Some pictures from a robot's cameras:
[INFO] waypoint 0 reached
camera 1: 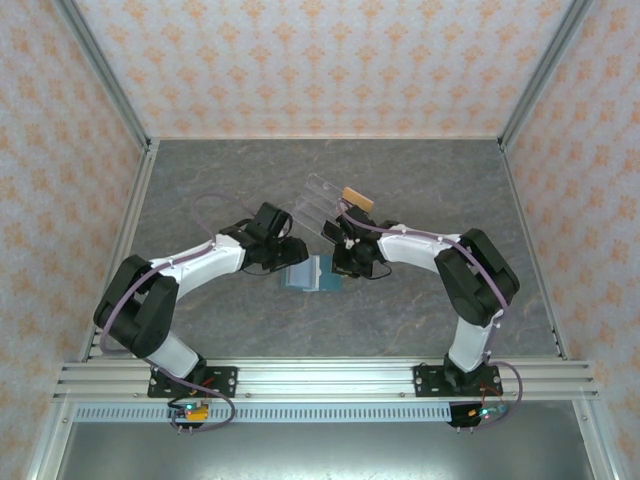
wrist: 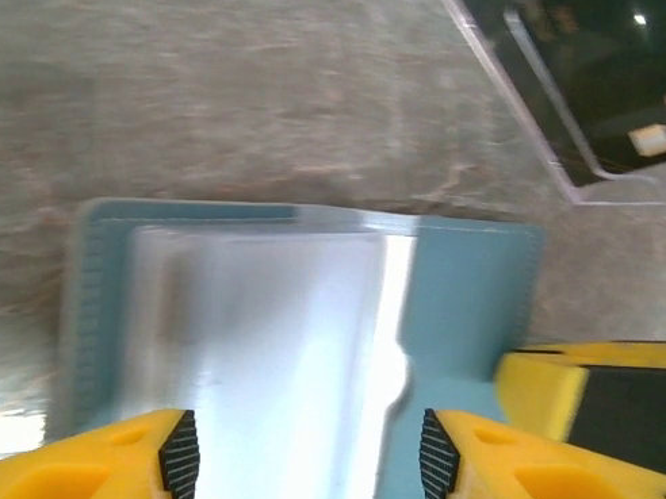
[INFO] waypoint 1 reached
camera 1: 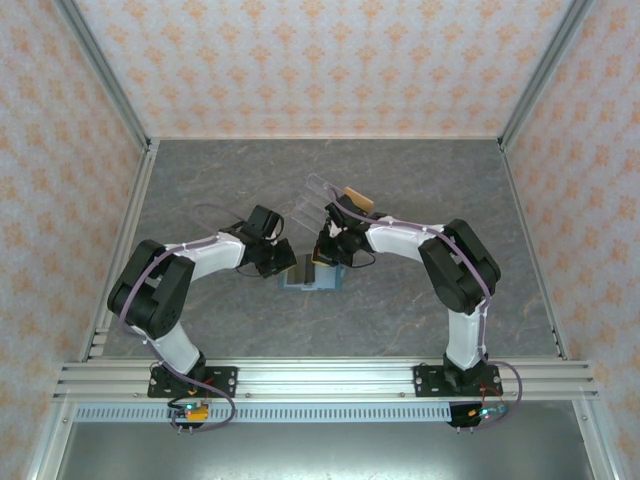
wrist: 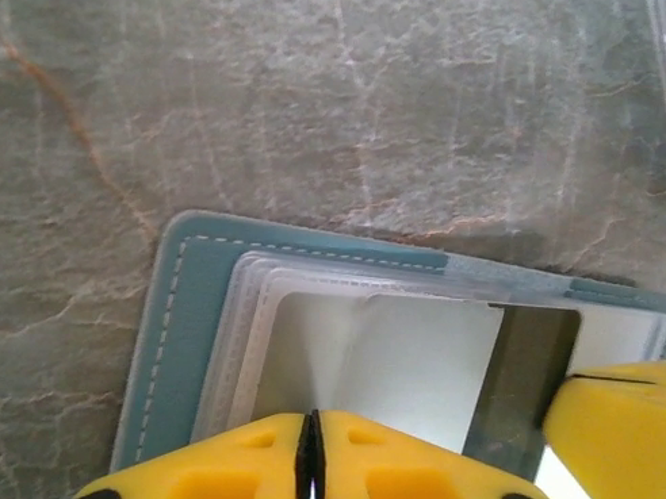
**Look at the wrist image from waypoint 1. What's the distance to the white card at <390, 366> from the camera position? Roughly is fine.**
roughly 112 millimeters

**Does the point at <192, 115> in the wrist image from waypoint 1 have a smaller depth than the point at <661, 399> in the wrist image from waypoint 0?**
yes

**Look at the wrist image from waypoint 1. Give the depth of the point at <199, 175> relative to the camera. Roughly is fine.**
roughly 79 millimeters

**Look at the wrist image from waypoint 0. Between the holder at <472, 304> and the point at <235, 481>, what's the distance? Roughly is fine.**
roughly 96 millimeters

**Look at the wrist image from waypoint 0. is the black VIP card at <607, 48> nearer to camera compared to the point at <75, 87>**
no

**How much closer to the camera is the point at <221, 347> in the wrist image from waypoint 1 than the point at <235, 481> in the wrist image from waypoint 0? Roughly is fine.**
31 millimeters

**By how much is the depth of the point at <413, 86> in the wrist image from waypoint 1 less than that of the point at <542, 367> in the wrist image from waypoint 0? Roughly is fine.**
67 millimeters

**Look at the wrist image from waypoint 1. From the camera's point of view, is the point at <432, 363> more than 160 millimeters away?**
no

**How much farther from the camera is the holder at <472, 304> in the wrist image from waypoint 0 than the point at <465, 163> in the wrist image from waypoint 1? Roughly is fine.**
71 millimeters

